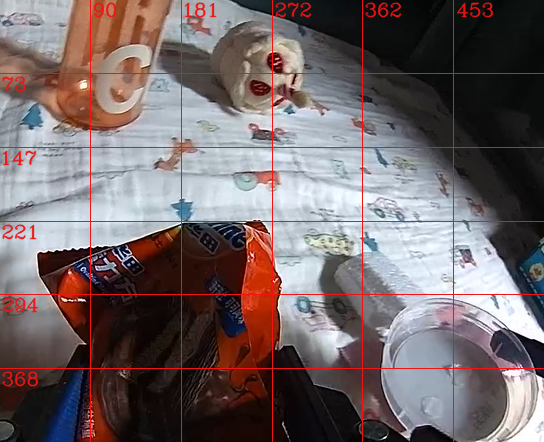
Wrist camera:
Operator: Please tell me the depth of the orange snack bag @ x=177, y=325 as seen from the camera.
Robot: 10.6 cm
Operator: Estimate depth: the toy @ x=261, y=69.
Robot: 35.3 cm
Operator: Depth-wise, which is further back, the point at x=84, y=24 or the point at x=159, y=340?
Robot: the point at x=84, y=24
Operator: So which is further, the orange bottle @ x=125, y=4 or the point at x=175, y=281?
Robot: the orange bottle @ x=125, y=4
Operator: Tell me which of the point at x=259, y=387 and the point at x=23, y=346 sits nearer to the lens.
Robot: the point at x=259, y=387
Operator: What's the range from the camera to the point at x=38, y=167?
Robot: 23.5 cm
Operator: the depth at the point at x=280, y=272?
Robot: 27.3 cm
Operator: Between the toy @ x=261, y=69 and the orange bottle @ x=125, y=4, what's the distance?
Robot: 15.6 cm
